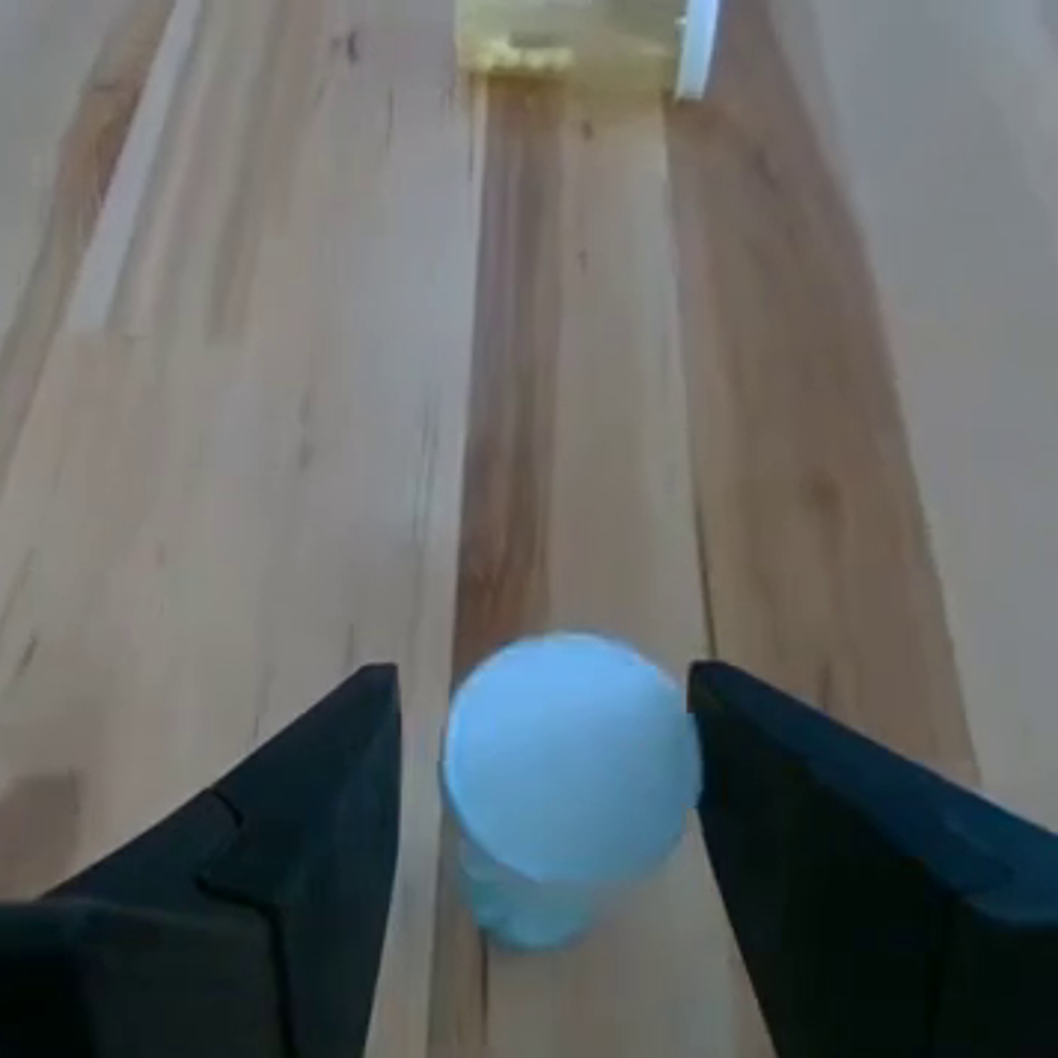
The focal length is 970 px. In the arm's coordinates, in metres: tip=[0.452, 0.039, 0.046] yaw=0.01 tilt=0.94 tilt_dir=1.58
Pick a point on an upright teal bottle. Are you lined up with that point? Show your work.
Upright teal bottle: pixel (572, 780)
Spot straight below the gripper: (561, 699)
Error right in the image ≈ 0.000 m
Error up in the image ≈ -0.012 m
Image right, in the arm's axes = (cos(yaw), sin(yaw)) = (cos(0.01), sin(0.01)) = (1.000, 0.010)
Image up, in the arm's axes = (-sin(yaw), cos(yaw)) = (-0.010, 1.000)
Move = error right * image right + error up * image up = 0.000 * (1.000, 0.010) + (-0.012) * (-0.010, 1.000) = (0.000, -0.012) m
Target = tip + move = (0.452, 0.039) + (0.000, -0.012) = (0.452, 0.027) m
Distance to move = sqrt(0.000^2 + (-0.012)^2) = 0.012 m
Lined up (within 0.02 m)? 0.012 < 0.02, so yes
